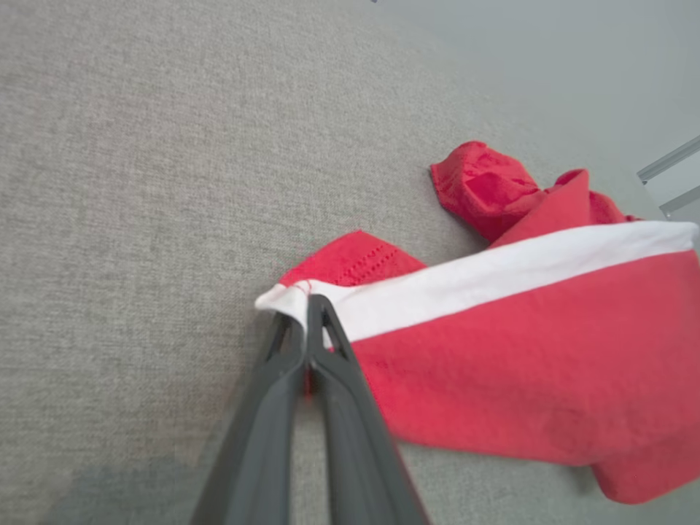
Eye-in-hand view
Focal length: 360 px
Query: Does point (x=621, y=110) sit beyond the 46 centimeters mark from the camera?
Result: Yes
Query: Work out how far the red garment at (x=541, y=364) is from the camera's viewpoint. (Unit: cm) No need to be exact. Just the number.
Result: 14
Query: Point (x=135, y=434) or point (x=497, y=50): which one is nearer the camera?
Result: point (x=135, y=434)
Query: Depth ordering question: point (x=174, y=444) in front of point (x=320, y=261) relative to the camera?
Result: Yes
Query: What depth would a depth sensor at the camera report for point (x=562, y=367)? (Unit: cm) No need to be exact. Just the number.
Result: 14
Query: If I'm looking through this camera, how far away is point (x=576, y=312)? (Unit: cm) No need to be exact. Just the number.
Result: 15
